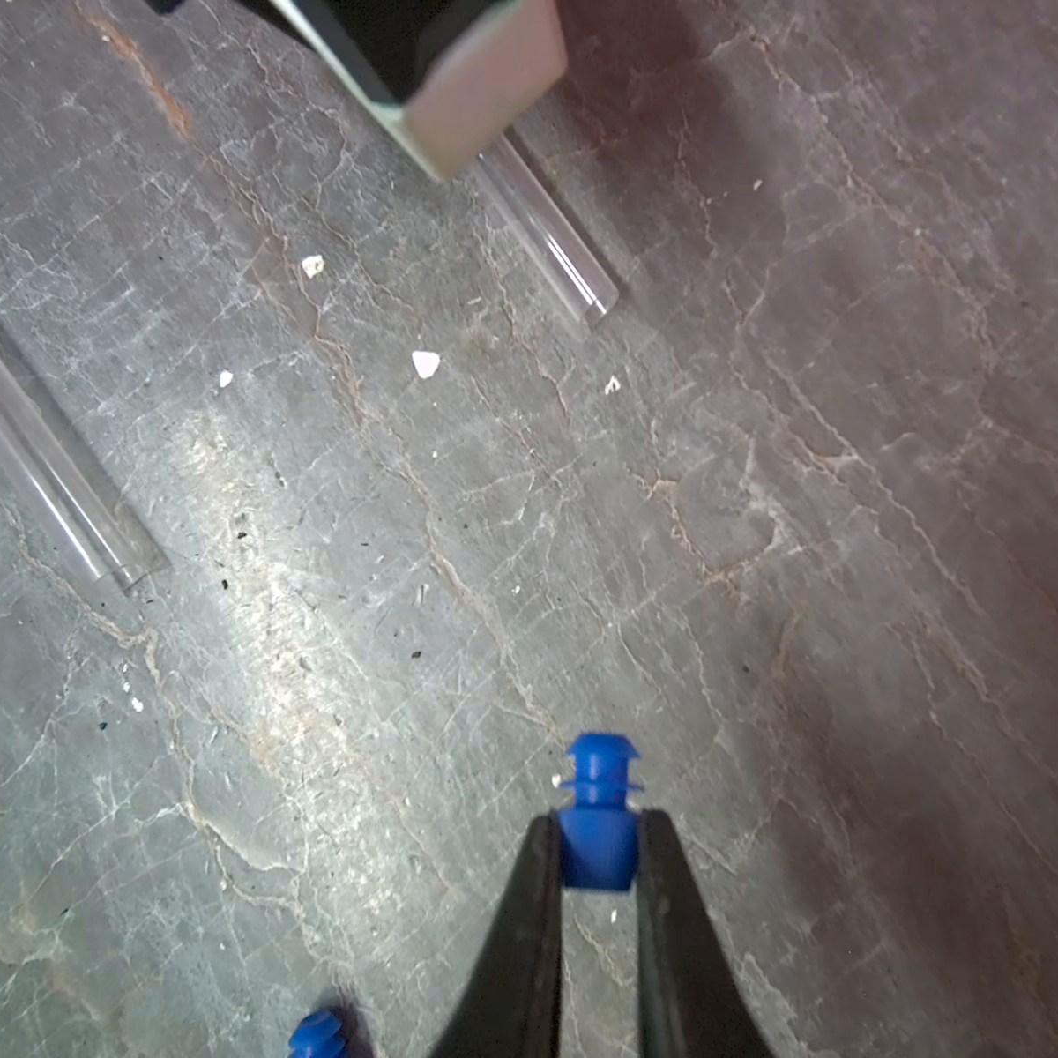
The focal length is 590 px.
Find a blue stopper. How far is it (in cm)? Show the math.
Position in the image: (600, 828)
Edges: (559, 812), (631, 812)
Apparent size = 631 - 559 = 72 px
True size ~ 1.1 cm
Distance from the camera = focal length * true size / apparent size = 590 * 1.1 / 72 = 9.0 cm
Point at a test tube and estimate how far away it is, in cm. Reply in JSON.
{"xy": [107, 548], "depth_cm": 18.1}
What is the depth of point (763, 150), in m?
0.20
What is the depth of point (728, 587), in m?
0.18
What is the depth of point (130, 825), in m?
0.17
